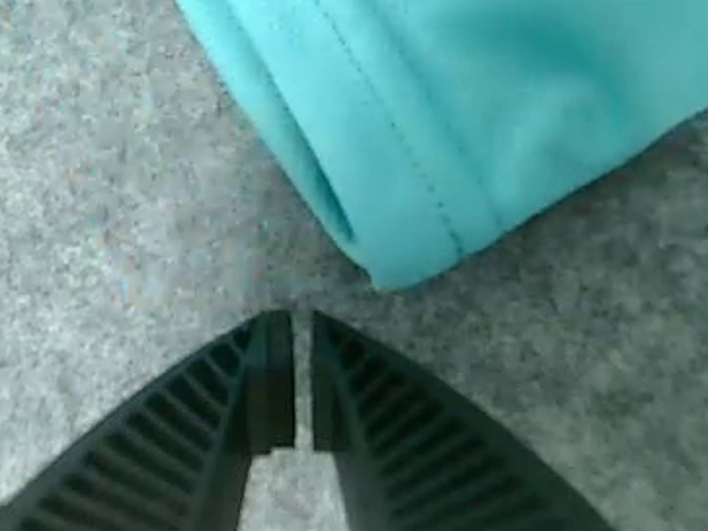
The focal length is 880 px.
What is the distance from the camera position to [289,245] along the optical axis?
13.7cm

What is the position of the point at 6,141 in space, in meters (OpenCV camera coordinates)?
(-0.057, -0.020, 0.143)

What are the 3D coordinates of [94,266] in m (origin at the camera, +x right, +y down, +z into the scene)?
(-0.042, 0.000, 0.142)

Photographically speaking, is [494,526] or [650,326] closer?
[494,526]

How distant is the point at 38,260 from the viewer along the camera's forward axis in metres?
0.14

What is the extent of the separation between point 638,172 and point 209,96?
0.218 feet

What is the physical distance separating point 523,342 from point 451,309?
0.46 inches

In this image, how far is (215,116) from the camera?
137 millimetres

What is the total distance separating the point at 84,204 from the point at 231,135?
0.088 ft

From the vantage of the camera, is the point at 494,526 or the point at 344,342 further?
the point at 344,342

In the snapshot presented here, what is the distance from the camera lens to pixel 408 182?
0.12m

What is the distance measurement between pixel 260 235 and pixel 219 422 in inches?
1.52

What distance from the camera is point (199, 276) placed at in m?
0.14

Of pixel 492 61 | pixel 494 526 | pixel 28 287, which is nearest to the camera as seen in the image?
pixel 494 526

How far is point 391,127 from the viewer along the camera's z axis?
0.399 ft

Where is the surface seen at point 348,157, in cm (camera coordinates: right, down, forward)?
(-0.1, -1.5, 12.3)

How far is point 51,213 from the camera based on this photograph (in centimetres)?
14.3

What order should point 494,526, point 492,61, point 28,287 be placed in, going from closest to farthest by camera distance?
point 494,526 → point 492,61 → point 28,287

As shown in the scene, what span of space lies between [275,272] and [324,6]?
4.1 cm

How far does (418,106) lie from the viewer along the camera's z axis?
0.12 m

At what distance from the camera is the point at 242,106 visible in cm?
12.8

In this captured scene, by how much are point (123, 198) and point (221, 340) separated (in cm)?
3.5

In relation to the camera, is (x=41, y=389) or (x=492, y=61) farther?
(x=41, y=389)
